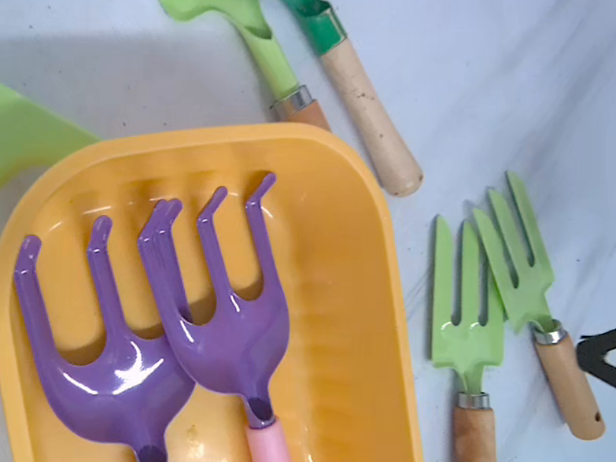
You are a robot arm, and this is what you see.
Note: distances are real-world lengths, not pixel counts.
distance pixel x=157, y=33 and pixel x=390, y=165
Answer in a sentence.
The real-world distance between pixel x=157, y=33 and pixel x=390, y=165 is approximately 5.7 inches.
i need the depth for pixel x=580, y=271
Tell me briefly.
The distance between the lens and pixel x=580, y=271 is 18.9 inches.
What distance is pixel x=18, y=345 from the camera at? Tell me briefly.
The photo places pixel x=18, y=345 at a depth of 7.1 inches.
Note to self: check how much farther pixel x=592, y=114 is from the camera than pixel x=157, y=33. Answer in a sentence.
With pixel x=157, y=33 set to zero depth, pixel x=592, y=114 sits at 9.9 inches.
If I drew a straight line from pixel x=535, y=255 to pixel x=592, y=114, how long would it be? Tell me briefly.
The straight-line distance between pixel x=535, y=255 and pixel x=592, y=114 is 5.6 inches.
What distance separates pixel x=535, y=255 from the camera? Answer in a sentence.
From where the picture was taken, pixel x=535, y=255 is about 16.7 inches away.
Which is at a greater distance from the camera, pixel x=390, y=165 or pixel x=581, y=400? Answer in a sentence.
As for pixel x=390, y=165 and pixel x=581, y=400, the farther away is pixel x=581, y=400.
